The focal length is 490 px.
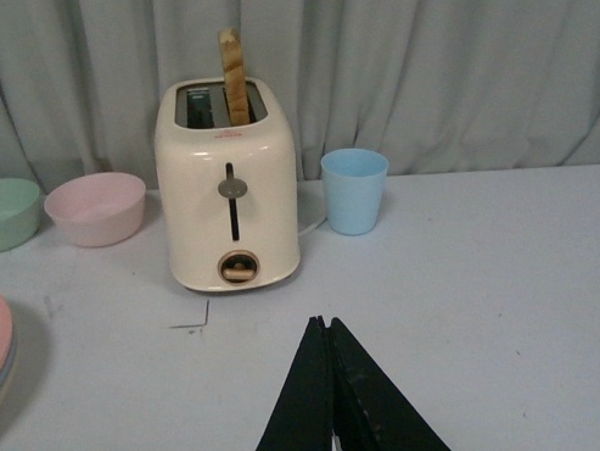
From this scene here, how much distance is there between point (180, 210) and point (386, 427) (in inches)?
15.20

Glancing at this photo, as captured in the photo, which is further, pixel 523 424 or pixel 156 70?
pixel 156 70

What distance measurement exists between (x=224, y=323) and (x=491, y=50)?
467 mm

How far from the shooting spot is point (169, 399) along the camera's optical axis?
38.7 centimetres

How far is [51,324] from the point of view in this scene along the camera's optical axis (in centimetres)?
45.9

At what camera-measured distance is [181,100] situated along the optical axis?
1.728 ft

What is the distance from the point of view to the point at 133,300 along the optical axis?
1.601ft

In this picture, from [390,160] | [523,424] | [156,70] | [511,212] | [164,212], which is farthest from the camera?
[390,160]

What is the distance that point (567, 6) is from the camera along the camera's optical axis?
60.0 cm

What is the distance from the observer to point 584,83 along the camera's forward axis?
0.67 m

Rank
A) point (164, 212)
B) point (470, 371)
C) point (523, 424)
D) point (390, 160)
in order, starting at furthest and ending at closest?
point (390, 160) > point (164, 212) > point (470, 371) > point (523, 424)

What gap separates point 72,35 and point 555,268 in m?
0.60

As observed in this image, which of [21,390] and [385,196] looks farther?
[385,196]

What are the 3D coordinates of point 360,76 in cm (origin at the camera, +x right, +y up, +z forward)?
(7.5, 18.7, 60.9)

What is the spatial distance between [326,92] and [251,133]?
0.23 m

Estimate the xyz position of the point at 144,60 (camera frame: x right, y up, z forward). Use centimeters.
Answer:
(-18.7, 19.8, 56.5)

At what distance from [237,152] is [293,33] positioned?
0.21 metres

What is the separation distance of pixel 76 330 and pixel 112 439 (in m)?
0.13

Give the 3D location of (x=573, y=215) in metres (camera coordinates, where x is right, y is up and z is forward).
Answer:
(0.347, 0.013, 0.637)

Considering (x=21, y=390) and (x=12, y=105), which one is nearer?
(x=21, y=390)

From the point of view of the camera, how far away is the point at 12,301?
0.49 metres

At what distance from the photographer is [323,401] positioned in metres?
0.07

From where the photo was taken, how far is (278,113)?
18.56 inches
